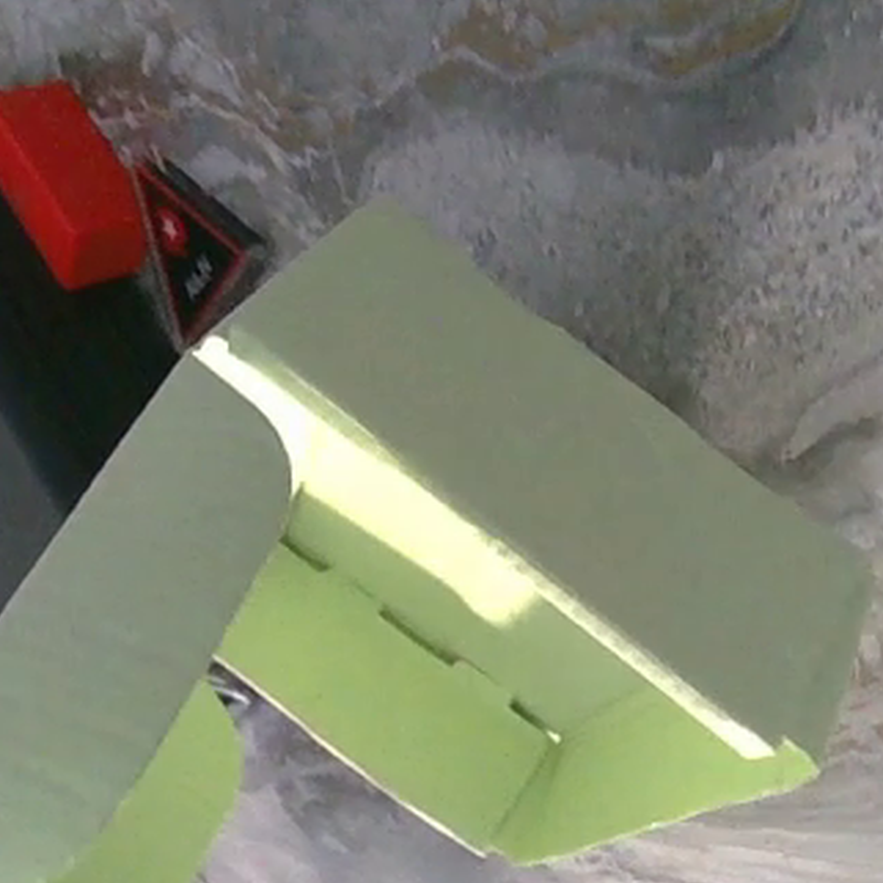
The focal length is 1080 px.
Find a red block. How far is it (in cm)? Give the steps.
Location: (53, 166)
Edge pixels: (17, 212), (114, 150)
Apparent span = sqrt((114 - 17)**2 + (212 - 150)**2) = 115 px
Real span ~ 3.9 cm
Distance from the camera = focal length * real span / apparent span = 1080 * 3.9 / 115 = 36.6 cm
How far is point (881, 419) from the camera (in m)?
0.19
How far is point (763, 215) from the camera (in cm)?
19.2
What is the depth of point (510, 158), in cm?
23.0
